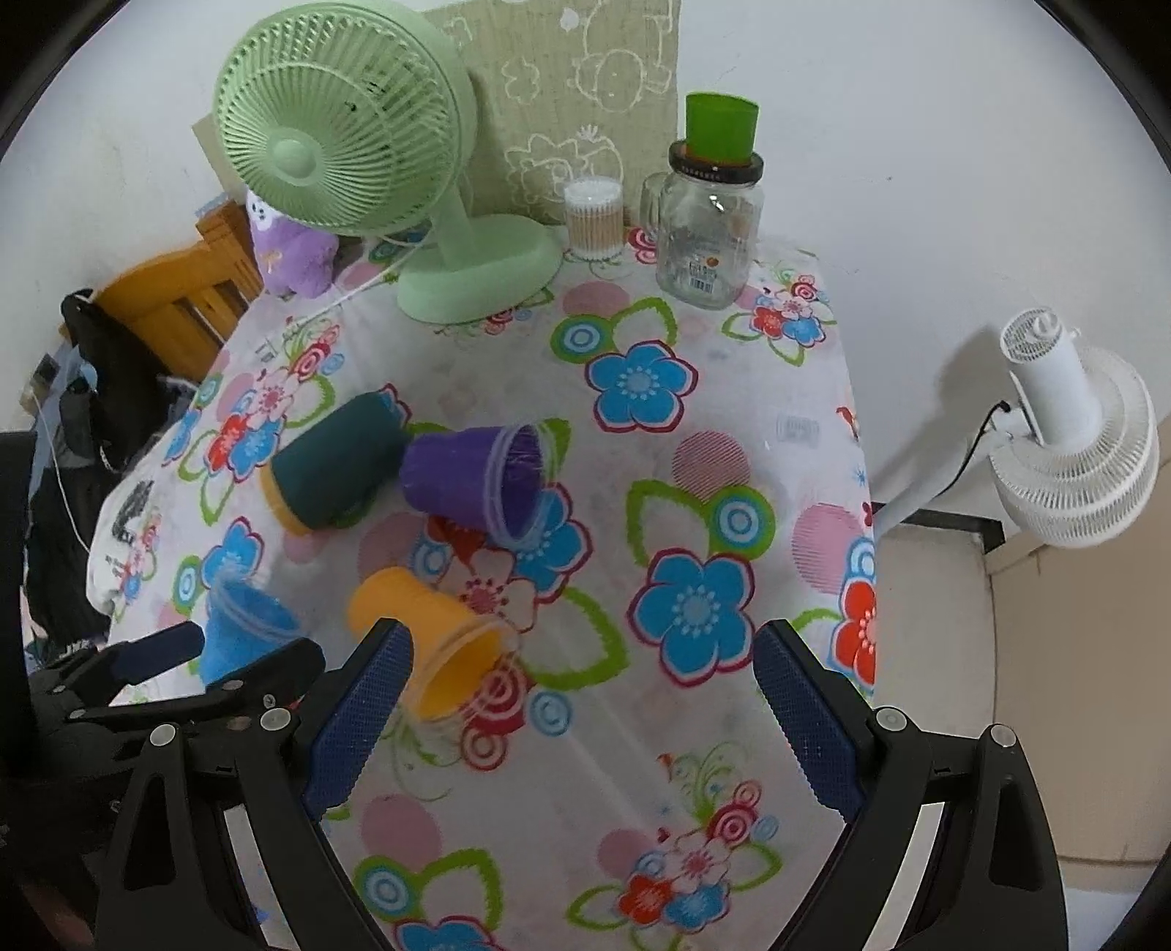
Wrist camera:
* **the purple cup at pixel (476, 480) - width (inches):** 2
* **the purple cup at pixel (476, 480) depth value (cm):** 24
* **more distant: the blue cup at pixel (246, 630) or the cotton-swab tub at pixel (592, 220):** cotton-swab tub
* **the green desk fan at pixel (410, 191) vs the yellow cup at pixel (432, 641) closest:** yellow cup
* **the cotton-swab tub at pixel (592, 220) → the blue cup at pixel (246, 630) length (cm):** 44
